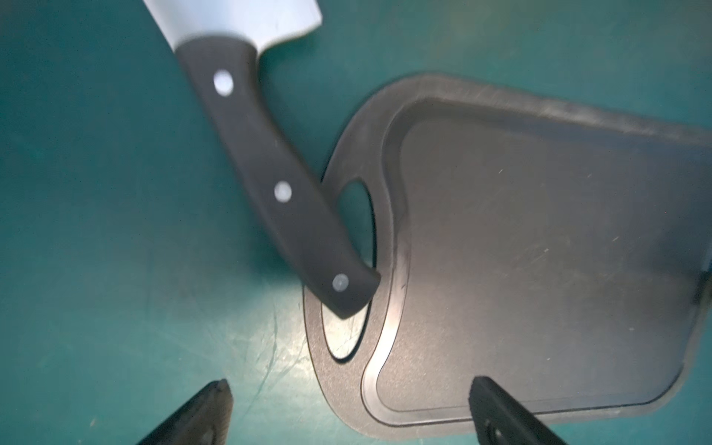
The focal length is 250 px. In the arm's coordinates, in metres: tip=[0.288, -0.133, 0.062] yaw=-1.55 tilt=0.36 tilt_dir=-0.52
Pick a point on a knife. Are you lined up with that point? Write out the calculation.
Knife: at (218, 34)
Spot straight below the gripper: (335, 317)
Offset right in the picture ~ -0.047 m
Offset up in the picture ~ 0.126 m
Picture right, in the arm's axes = (cos(yaw), sin(yaw)) = (cos(-1.55), sin(-1.55)) = (0.021, -1.000)
Picture up, in the arm's axes = (-sin(yaw), cos(yaw)) = (1.000, 0.021)
Move = offset right * picture right + offset up * picture up = -0.047 * (0.021, -1.000) + 0.126 * (1.000, 0.021) = (0.125, 0.050) m
New position = tip + move = (0.288, -0.133) + (0.125, 0.050) = (0.413, -0.083) m
Length of the move = sqrt(0.125**2 + 0.050**2) = 0.135 m
Lined up (within 0.02 m)? 0.135 >= 0.02, so no
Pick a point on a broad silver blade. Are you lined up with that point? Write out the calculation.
Broad silver blade: at (265, 22)
Spot straight below the gripper: (335, 317)
Offset right in the picture ~ -0.029 m
Offset up in the picture ~ 0.134 m
Picture right, in the arm's axes = (cos(yaw), sin(yaw)) = (cos(-1.55), sin(-1.55)) = (0.021, -1.000)
Picture up, in the arm's axes = (-sin(yaw), cos(yaw)) = (1.000, 0.021)
Move = offset right * picture right + offset up * picture up = -0.029 * (0.021, -1.000) + 0.134 * (1.000, 0.021) = (0.133, 0.032) m
New position = tip + move = (0.288, -0.133) + (0.133, 0.032) = (0.421, -0.101) m
Length of the move = sqrt(0.133**2 + 0.032**2) = 0.137 m
Lined up (within 0.02 m)? 0.137 >= 0.02, so no
